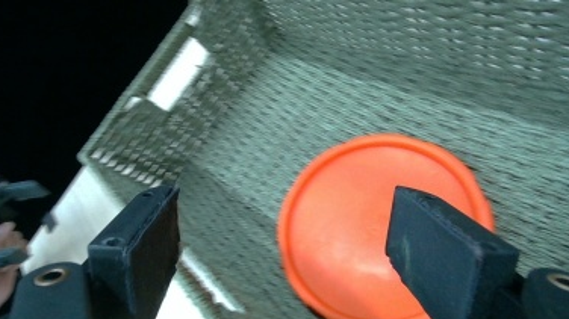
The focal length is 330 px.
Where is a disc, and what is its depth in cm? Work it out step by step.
Pixel: (376, 227)
Endpoints: (322, 316), (434, 145)
Span in pixels = sqrt((434 - 322)**2 + (316 - 145)**2) = 204 px
Real span ~ 14.6 cm
Depth = focal length * real span / span in pixels = 330 * 14.6 / 204 = 23.6 cm
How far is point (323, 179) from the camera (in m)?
0.27
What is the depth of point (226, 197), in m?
0.35
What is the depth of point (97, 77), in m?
0.62
